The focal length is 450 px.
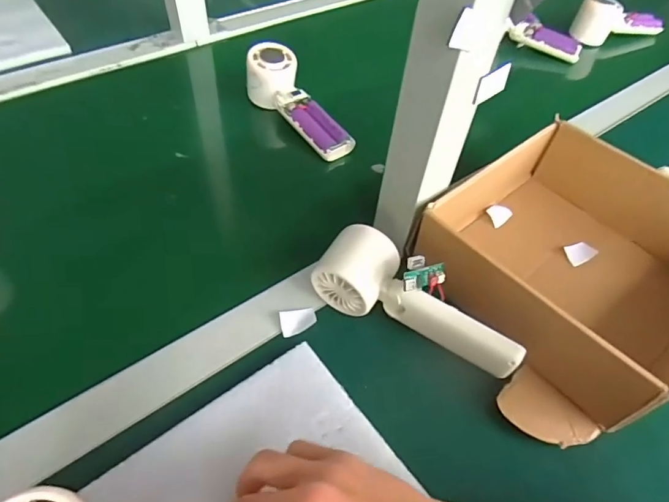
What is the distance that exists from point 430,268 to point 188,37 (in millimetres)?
499

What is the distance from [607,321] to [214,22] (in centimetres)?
62.8

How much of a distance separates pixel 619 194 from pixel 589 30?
406mm

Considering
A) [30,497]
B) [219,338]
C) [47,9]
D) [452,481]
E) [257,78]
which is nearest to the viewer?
[30,497]

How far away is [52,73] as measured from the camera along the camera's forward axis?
551 mm

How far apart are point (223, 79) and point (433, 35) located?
51.3cm

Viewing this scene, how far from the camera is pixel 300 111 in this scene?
0.511m

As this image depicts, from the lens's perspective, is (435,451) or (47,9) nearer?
(435,451)

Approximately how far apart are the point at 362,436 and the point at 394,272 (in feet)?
0.402

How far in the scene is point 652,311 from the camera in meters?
0.392

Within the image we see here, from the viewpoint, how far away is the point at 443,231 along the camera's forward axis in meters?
0.351

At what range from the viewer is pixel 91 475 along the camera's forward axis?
278 mm

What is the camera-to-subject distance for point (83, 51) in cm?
59.2

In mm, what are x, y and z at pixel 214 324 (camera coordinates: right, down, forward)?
(-95, 58, 360)

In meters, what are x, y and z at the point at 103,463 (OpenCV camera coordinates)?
(-0.146, 0.134, 0.286)

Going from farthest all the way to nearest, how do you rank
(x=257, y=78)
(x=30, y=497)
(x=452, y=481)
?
(x=257, y=78) → (x=452, y=481) → (x=30, y=497)

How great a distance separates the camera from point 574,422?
328 millimetres

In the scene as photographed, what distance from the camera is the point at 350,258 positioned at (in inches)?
13.88

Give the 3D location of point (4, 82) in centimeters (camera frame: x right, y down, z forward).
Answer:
(-39.0, -19.9, 53.6)

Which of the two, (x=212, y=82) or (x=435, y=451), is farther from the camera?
(x=212, y=82)

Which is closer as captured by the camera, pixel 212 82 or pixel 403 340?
pixel 403 340

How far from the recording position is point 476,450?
320mm

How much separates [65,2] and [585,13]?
2.540 ft
